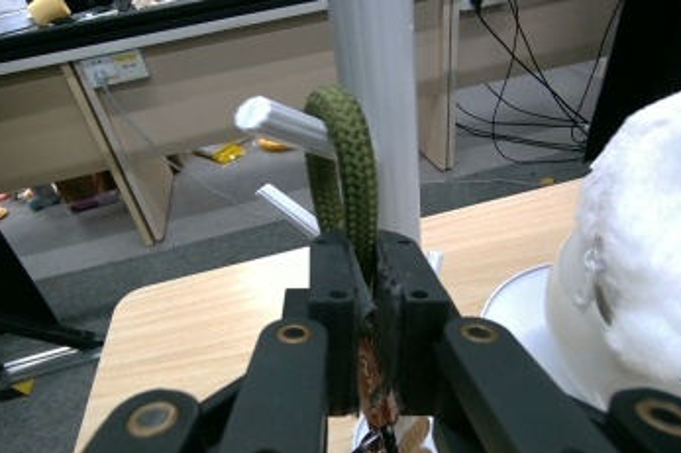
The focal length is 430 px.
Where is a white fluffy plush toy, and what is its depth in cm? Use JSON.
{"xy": [660, 210], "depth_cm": 16.3}
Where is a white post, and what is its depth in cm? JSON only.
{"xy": [369, 22], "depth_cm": 9.8}
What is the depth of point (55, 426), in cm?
101.5
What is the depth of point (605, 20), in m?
1.629
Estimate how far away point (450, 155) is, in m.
1.719
